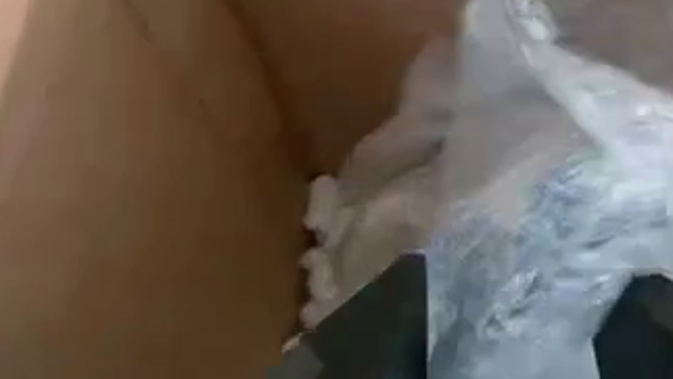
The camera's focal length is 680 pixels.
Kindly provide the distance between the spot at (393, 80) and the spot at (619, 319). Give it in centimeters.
My estimate is 14.2cm.

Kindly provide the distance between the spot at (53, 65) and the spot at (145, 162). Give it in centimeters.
My estimate is 3.6cm.

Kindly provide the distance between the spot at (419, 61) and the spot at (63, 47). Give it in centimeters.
My estimate is 10.5cm.

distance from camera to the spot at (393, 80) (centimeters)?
21.5cm, roughly.

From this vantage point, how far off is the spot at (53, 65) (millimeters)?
Somewhere near 128mm.

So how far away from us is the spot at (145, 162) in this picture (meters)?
The camera is 0.160m from the spot at (145, 162).

